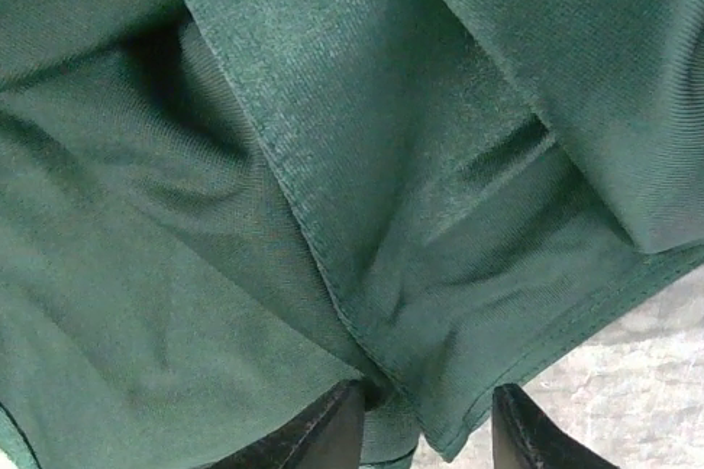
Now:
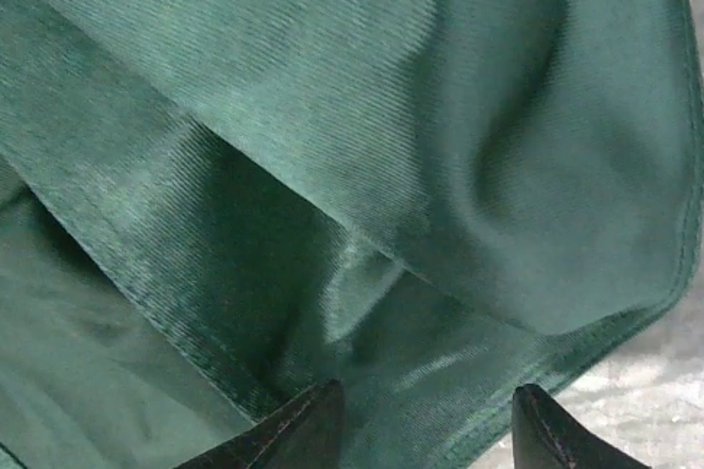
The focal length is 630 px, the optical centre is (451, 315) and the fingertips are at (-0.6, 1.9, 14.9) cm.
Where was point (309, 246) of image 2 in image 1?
[424, 135]
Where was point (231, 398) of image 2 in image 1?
[336, 297]
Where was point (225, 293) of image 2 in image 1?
[357, 169]
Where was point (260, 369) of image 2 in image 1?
[362, 268]
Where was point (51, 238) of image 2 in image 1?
[144, 91]
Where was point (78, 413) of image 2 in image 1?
[78, 328]
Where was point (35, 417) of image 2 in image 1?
[16, 334]
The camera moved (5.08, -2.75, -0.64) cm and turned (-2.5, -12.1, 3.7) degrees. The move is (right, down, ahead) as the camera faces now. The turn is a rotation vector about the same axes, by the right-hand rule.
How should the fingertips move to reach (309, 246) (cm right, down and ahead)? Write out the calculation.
In image 1: (424, 135)
Lens distortion: small
Corrected for the turn = (424, 135) rotated by (2.5, 12.1, -3.7) degrees = (546, 100)
Parallax in x = 546 - 309 = 237 px
Pixels from centre = 546 - 451 = 95 px
Depth = (focal length * move right - pixels from centre * move ahead) / parallax = (630 * 5.08 - 95 * (-0.64)) / 237 = (3200.4 - (-60.8)) / 237 = 3261.2 / 237 = 13.8 cm
Right of the camera = (x - centre x) * depth / focal length = (309 - 451) * 13.8 / 630 = -3.1 cm
Down from the camera = (y - centre y) * depth / focal length = (246 - 315) * 13.8 / 630 = -1.5 cm
From the fingertips = (right, down, depth) - fingertips = (-3.1, -1.5, 13.8) - (-0.6, 1.9, 14.9) = (-2.5, -3.4, -1.1) cm
Would closing now pinch that exact spot? no
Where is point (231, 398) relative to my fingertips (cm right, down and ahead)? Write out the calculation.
In image 1: (336, 297)
Lens distortion: small
Corrected for the turn = (336, 297) rotated by (2.5, 12.1, -3.7) degrees = (468, 273)
Parallax in x = 468 - 231 = 237 px
Pixels from centre = 468 - 451 = 17 px
Depth = (focal length * move right - pixels from centre * move ahead) / parallax = (630 * 5.08 - 17 * (-0.64)) / 237 = (3200.4 - (-10.88)) / 237 = 3211.28 / 237 = 13.5 cm
Right of the camera = (x - centre x) * depth / focal length = (231 - 451) * 13.5 / 630 = -4.7 cm
Down from the camera = (y - centre y) * depth / focal length = (398 - 315) * 13.5 / 630 = 1.8 cm
From the fingertips = (right, down, depth) - fingertips = (-4.7, 1.8, 13.5) - (-0.6, 1.9, 14.9) = (-4.1, -0.1, -1.4) cm
Would closing now pinch that exact spot? maybe
